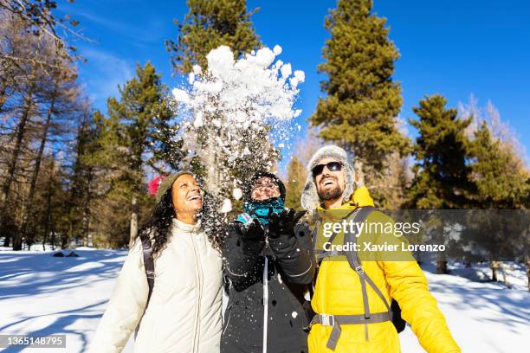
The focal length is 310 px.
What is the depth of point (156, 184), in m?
2.857
